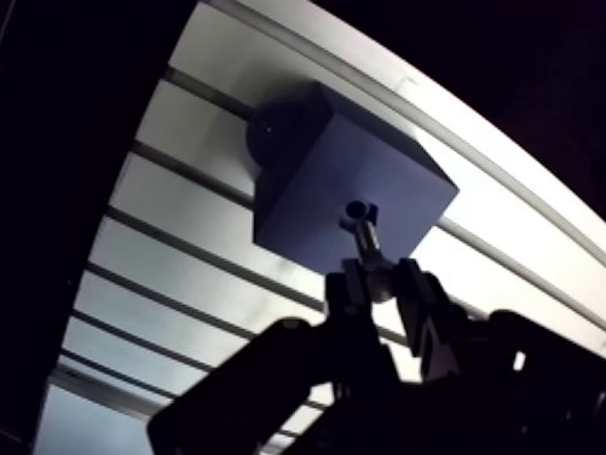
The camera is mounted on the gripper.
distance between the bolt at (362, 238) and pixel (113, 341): 24.6 cm.
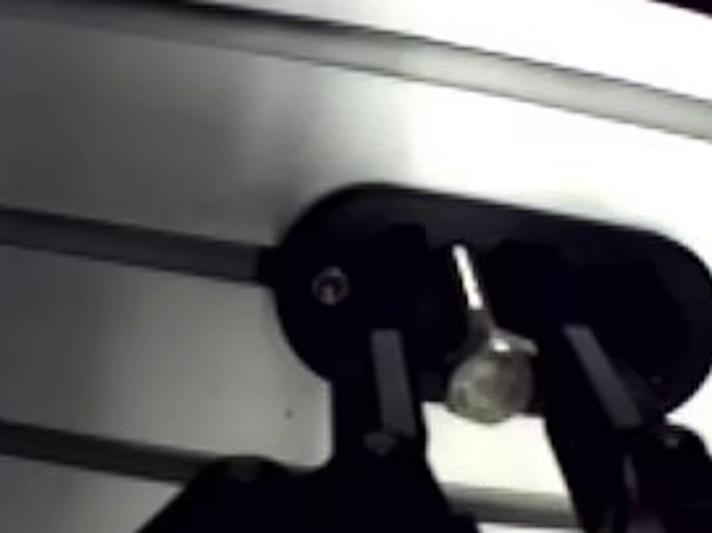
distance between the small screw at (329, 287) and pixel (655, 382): 7.4 cm.
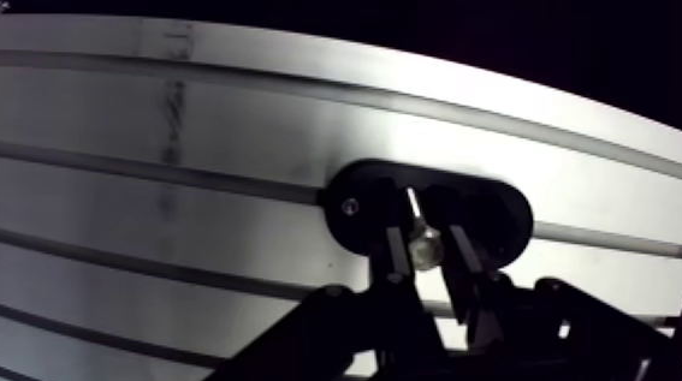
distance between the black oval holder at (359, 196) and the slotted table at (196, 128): 8.2 cm.
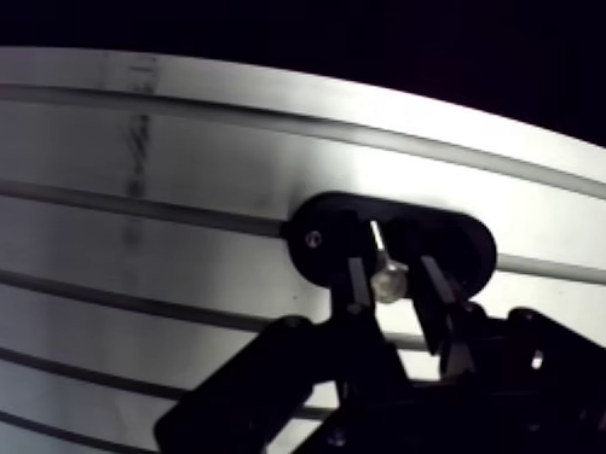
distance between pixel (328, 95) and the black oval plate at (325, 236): 6.4 cm.
